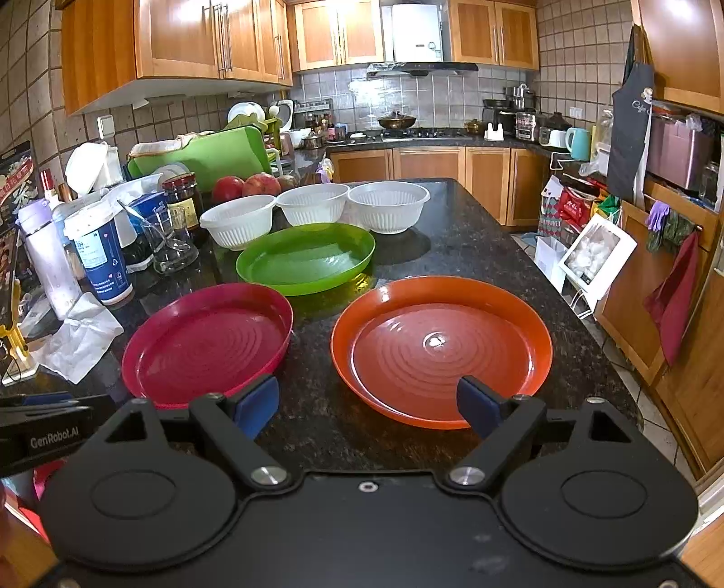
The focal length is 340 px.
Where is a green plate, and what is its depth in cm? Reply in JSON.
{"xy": [307, 258], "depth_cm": 48.2}
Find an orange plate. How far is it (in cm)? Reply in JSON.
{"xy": [406, 342], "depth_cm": 32.4}
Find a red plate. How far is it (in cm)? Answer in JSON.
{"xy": [222, 335], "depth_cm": 35.0}
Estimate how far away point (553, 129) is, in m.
2.101
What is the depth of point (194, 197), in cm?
56.0
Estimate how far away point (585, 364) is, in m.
0.273
